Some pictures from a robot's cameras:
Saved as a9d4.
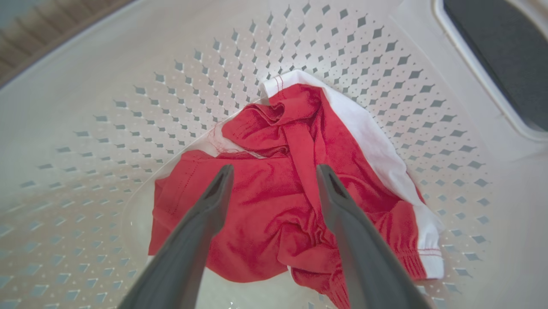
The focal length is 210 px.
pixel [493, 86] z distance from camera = 111 mm
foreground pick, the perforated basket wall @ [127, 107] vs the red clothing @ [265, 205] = the perforated basket wall
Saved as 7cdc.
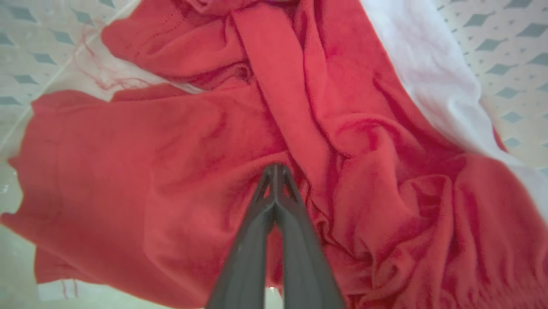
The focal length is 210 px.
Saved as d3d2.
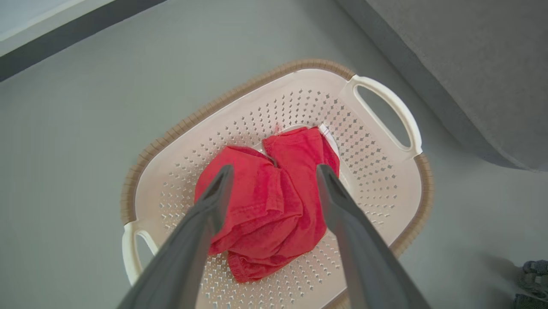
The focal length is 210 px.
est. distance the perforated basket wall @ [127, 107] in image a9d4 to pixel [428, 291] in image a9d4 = 222 mm
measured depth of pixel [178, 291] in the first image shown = 56 mm
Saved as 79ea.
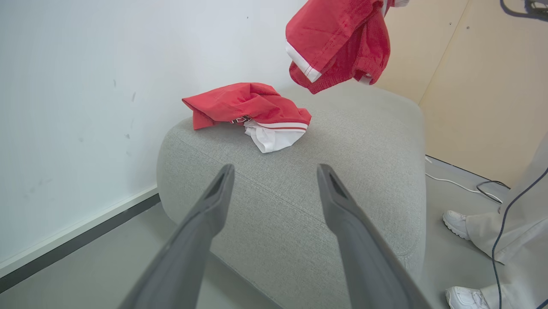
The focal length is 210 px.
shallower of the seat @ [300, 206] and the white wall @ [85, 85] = the seat
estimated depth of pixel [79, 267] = 442 mm
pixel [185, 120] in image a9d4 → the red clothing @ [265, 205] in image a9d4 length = 100 mm
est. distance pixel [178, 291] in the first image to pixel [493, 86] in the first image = 180 mm
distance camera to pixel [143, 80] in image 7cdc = 112 mm
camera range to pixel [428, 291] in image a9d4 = 133 mm
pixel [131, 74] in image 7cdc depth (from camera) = 110 mm
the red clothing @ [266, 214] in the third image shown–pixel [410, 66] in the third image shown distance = 320 mm
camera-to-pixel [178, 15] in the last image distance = 466 mm
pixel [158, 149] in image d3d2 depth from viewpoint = 211 mm
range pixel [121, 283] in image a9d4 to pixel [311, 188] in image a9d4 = 175 mm
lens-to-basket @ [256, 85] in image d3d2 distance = 238 mm
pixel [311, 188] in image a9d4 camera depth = 182 mm
